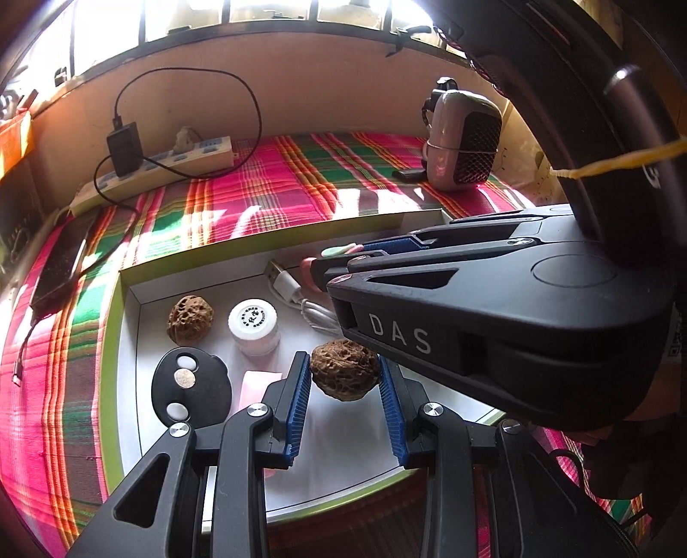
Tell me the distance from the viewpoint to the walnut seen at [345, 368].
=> 101 mm.
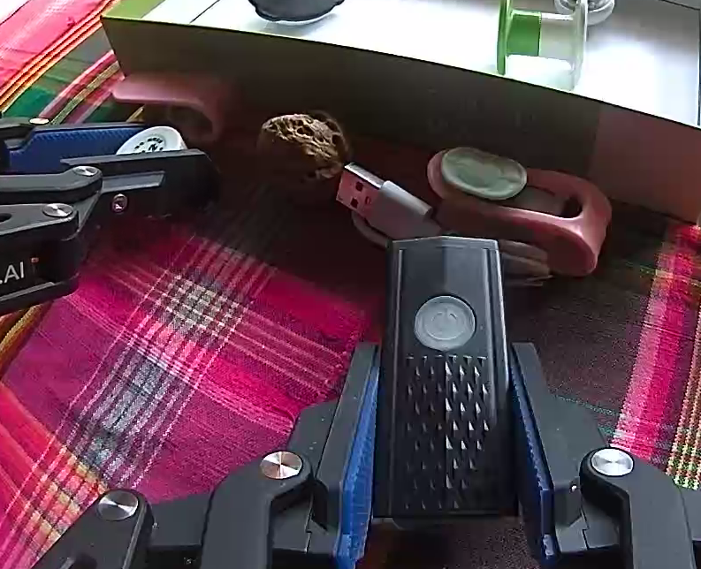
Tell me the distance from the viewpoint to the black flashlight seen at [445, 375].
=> 107 mm.
